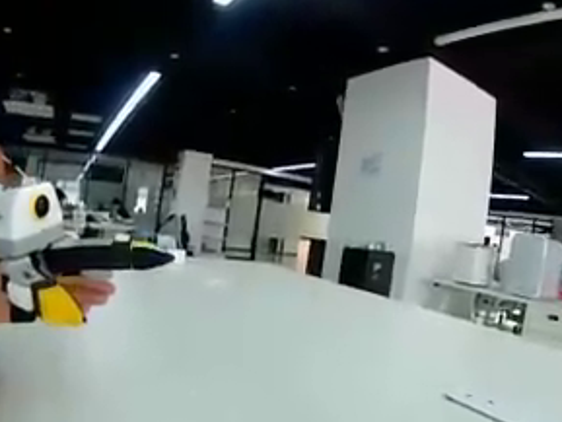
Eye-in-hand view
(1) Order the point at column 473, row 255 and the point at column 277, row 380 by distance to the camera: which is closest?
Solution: The point at column 277, row 380
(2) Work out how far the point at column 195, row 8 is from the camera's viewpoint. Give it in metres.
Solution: 3.20 m
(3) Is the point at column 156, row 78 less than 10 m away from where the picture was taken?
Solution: Yes
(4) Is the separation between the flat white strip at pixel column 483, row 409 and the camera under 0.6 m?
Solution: Yes
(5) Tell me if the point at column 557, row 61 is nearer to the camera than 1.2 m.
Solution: No
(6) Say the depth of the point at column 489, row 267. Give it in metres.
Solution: 2.61 m
